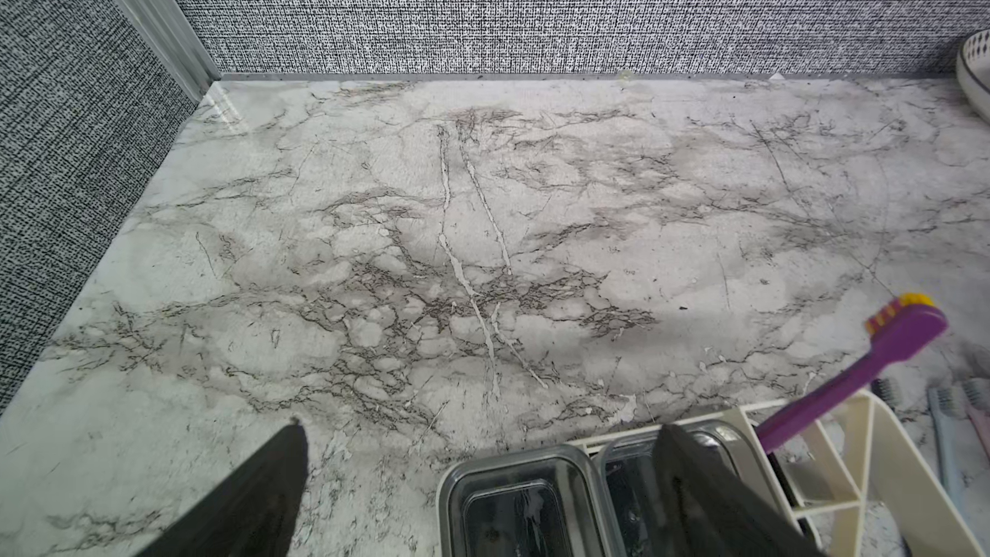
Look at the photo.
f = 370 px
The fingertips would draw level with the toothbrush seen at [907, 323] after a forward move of 4.9 cm.
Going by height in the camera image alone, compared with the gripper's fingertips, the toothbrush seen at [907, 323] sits higher.
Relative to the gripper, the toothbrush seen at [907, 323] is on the right.
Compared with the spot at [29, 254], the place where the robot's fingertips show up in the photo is lower.
